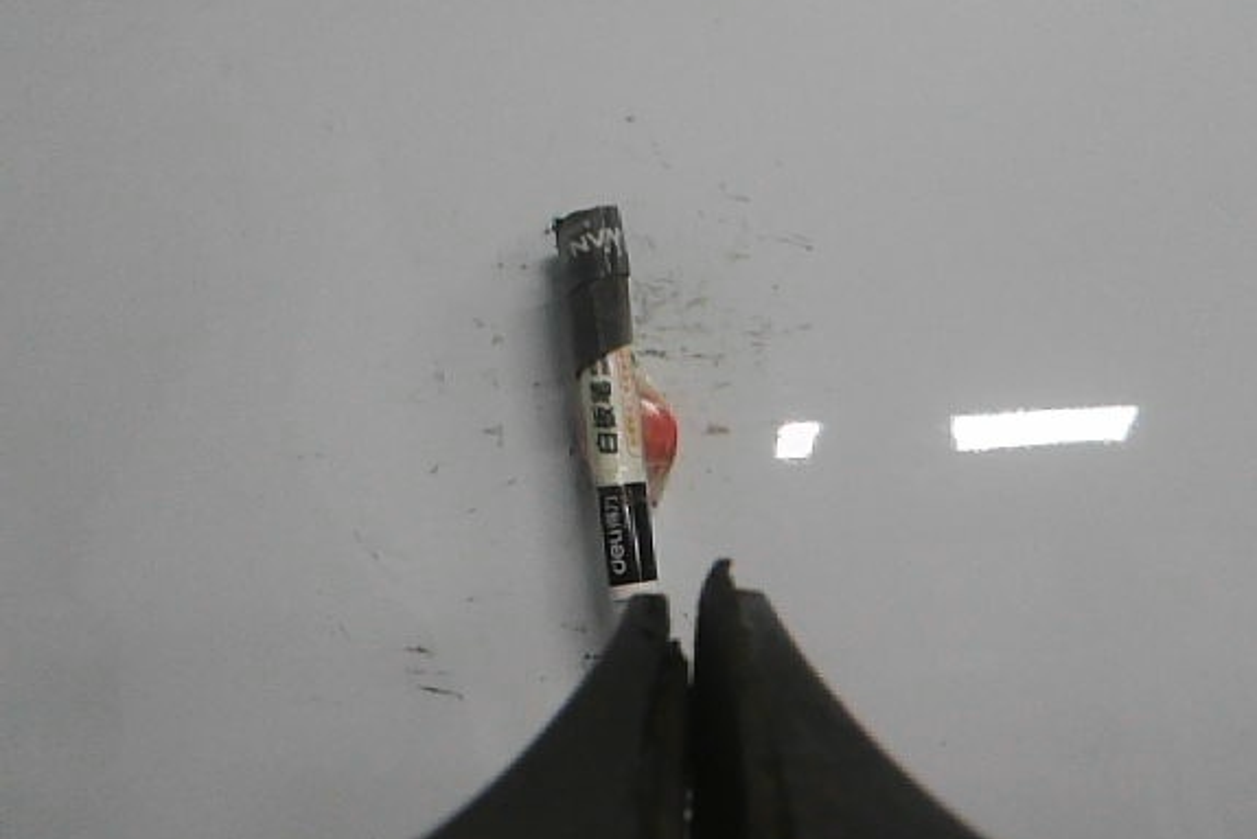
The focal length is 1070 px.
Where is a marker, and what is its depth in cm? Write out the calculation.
Location: (592, 248)
Endpoints: (581, 406), (640, 399)
Apparent span = sqrt((640 - 581)**2 + (406 - 399)**2) = 59 px
True span ~ 1.7 cm
Depth = focal length * true span / apparent span = 1070 * 1.7 / 59 = 30.8 cm
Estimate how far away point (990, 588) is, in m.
0.331
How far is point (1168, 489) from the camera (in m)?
0.334
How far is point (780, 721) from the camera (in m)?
0.087
